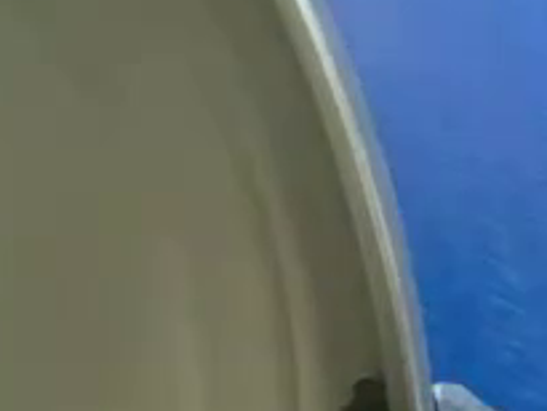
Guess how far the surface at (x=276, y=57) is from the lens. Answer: That's 10.9 centimeters.
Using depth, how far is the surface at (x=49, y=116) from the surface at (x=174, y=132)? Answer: It's about 2.2 centimeters.
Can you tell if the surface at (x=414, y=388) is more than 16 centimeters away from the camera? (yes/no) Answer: No.
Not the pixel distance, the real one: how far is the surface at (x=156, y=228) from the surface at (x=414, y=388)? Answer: The distance is about 5.3 centimeters.
